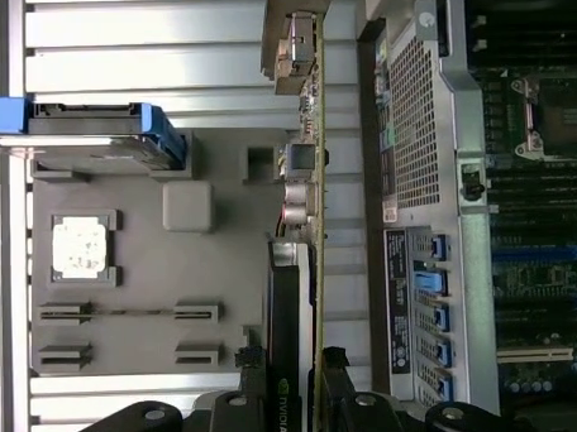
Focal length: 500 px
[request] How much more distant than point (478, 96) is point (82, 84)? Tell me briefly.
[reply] 0.155 metres, approximately.
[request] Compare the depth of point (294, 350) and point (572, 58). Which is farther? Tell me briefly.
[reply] I think point (572, 58).
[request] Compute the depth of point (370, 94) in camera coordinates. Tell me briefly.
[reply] Approximately 0.422 metres.
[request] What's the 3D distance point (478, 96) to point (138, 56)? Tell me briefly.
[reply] Best guess: 0.294 metres.
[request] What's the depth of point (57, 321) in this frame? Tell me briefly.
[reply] I'd estimate 0.387 metres.
